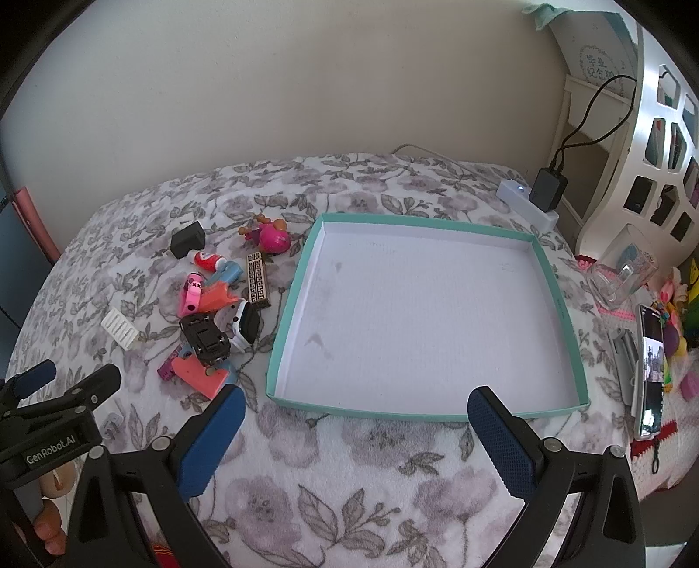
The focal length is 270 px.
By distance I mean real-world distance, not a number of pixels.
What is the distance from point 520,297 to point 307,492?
0.984ft

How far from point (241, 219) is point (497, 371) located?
0.408m

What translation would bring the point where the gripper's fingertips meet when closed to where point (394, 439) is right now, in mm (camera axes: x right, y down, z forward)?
(32, 72, 72)

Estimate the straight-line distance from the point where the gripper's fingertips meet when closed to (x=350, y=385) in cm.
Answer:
10.6

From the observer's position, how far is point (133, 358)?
249 millimetres

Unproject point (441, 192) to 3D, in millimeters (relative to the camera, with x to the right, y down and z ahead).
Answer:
(145, -194, 404)

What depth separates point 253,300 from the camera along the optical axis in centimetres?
27.4

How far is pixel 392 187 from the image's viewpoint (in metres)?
0.414

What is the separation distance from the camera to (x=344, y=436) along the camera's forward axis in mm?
205

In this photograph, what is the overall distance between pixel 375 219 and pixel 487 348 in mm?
202

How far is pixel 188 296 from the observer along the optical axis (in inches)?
9.71

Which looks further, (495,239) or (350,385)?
(495,239)

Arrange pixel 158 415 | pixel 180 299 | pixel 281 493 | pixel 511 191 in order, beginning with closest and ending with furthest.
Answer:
pixel 281 493 < pixel 158 415 < pixel 180 299 < pixel 511 191

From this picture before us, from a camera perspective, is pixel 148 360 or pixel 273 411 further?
pixel 148 360

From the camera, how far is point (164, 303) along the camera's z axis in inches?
11.73

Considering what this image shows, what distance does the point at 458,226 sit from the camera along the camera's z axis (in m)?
0.313

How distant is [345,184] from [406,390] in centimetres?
35.1

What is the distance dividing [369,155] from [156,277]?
0.462 meters

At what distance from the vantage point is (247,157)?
53.8cm

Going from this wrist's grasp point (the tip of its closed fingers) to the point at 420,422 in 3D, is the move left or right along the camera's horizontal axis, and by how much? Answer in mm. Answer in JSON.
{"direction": "right", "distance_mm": 54}

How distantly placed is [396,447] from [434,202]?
13.82 inches

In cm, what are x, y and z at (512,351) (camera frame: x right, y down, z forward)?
(16.0, 4.4, 23.6)

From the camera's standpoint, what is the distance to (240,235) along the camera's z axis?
0.364 m

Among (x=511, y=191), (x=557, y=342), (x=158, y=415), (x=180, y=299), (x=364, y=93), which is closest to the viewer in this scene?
(x=158, y=415)

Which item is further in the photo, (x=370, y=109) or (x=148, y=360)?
(x=370, y=109)

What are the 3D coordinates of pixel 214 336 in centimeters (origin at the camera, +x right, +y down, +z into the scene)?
(-12.7, 2.6, 22.1)

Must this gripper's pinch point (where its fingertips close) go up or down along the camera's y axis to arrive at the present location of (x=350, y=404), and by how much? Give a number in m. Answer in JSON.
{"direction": "down", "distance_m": 0.046}
